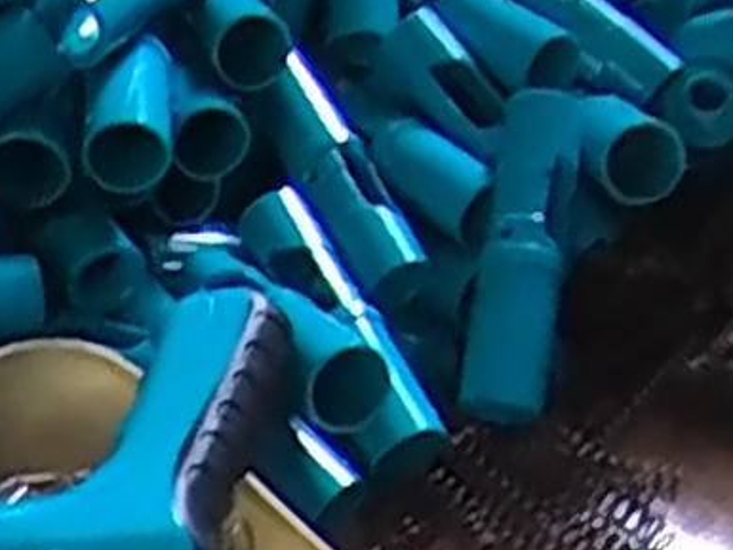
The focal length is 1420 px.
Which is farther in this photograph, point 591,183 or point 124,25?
point 591,183

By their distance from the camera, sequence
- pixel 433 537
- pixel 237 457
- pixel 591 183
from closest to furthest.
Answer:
pixel 237 457 → pixel 433 537 → pixel 591 183

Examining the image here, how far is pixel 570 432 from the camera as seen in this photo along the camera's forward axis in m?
0.50

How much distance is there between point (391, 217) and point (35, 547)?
0.22 metres

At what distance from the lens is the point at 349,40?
0.58 metres

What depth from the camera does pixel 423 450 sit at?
47.7 centimetres

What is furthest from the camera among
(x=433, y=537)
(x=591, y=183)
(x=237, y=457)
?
(x=591, y=183)

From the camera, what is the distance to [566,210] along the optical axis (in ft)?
1.73

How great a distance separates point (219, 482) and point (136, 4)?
0.18 meters

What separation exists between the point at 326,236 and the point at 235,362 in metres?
0.13

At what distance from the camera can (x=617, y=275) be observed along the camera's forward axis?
543 mm

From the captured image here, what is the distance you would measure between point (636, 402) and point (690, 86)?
0.13 metres

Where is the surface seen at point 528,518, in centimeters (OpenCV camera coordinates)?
(5.4, 8.2, 47.9)

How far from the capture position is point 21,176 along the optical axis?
475 millimetres

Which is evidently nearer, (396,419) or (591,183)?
(396,419)

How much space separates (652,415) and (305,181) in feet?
0.52

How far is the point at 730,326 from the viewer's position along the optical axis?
0.52m

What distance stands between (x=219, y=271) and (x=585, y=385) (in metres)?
0.14

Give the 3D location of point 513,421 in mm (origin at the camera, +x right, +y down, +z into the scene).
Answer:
(51, 51, 496)

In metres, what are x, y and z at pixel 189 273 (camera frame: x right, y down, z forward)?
(-0.066, -0.001, 0.528)

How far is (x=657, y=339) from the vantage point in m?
0.54

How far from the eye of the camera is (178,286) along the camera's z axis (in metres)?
0.53

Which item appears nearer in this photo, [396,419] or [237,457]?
[237,457]
